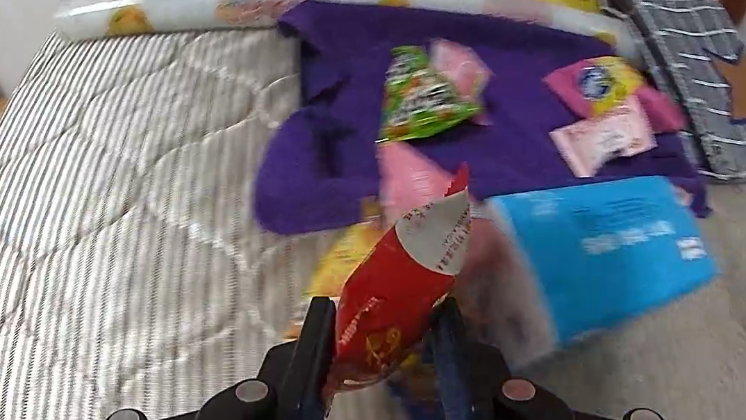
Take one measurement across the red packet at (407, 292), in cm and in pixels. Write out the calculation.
True size: about 2.1 cm
Edges: (366, 258), (430, 312)
Apparent size = sqrt((430 - 366)^2 + (312 - 258)^2) = 84 px
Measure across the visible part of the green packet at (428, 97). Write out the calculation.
True size: about 6.9 cm
Edges: (385, 92), (481, 105)
Apparent size = sqrt((481 - 385)^2 + (105 - 92)^2) = 97 px
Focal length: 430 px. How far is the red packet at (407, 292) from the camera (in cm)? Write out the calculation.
Distance from the camera = focal length * true size / apparent size = 430 * 2.1 / 84 = 10.8 cm
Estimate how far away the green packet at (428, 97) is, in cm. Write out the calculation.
Distance from the camera = focal length * true size / apparent size = 430 * 6.9 / 97 = 30.6 cm
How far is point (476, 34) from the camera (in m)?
0.383
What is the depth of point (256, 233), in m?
0.247
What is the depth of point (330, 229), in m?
0.253
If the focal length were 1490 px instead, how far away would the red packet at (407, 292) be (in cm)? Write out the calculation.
Distance from the camera = focal length * true size / apparent size = 1490 * 2.1 / 84 = 37.2 cm
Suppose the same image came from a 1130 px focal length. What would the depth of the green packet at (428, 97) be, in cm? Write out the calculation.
Distance from the camera = focal length * true size / apparent size = 1130 * 6.9 / 97 = 80.4 cm
